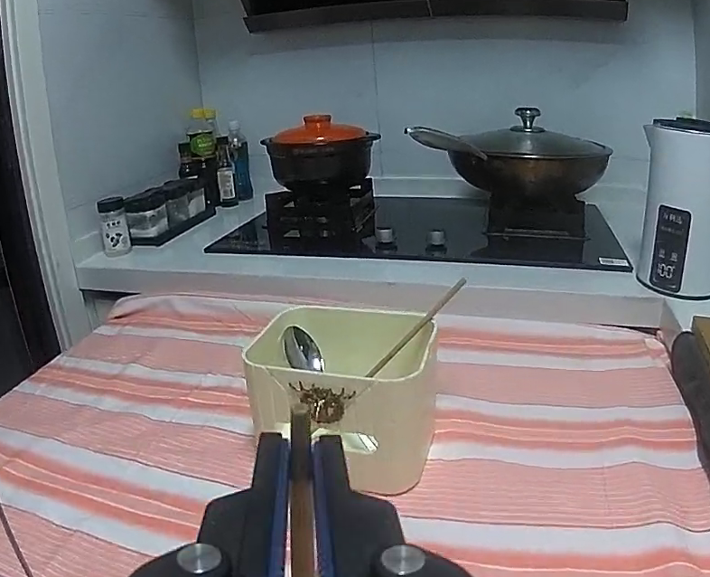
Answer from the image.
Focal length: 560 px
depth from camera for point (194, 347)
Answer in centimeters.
It's roughly 75.8 centimetres from the lens.

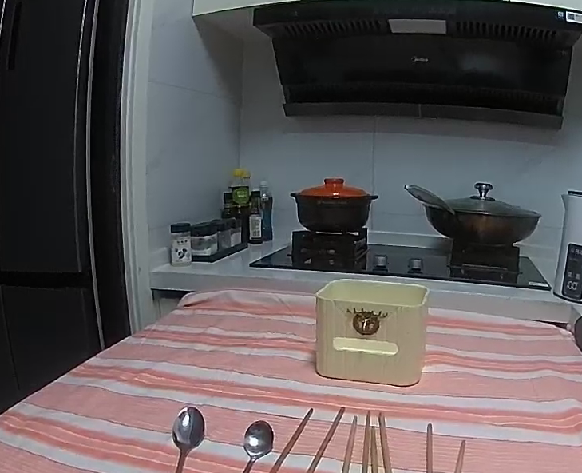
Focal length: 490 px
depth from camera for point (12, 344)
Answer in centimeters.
It's roughly 143.2 centimetres from the lens.

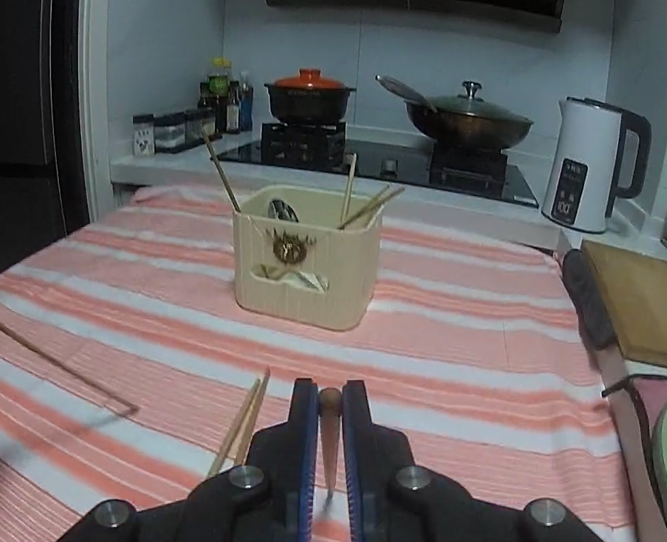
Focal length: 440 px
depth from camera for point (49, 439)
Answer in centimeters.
It's roughly 31.0 centimetres from the lens.

